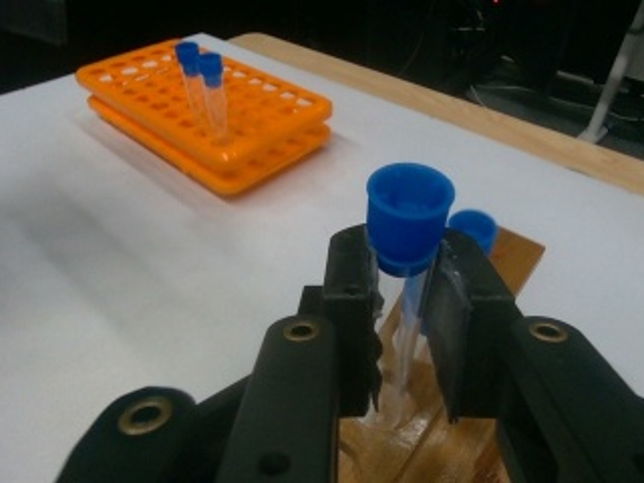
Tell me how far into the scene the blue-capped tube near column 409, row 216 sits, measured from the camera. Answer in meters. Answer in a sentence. The depth is 0.068 m.
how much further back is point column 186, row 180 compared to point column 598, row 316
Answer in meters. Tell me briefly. 0.123 m, approximately.
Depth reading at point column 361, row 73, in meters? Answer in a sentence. I'd estimate 0.583 m.
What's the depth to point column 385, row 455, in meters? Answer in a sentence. I'd estimate 0.123 m.
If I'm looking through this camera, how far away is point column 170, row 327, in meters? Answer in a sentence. It's roughly 0.274 m from the lens.
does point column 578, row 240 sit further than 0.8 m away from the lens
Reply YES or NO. NO.
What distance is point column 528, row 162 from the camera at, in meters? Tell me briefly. About 0.387 m from the camera.
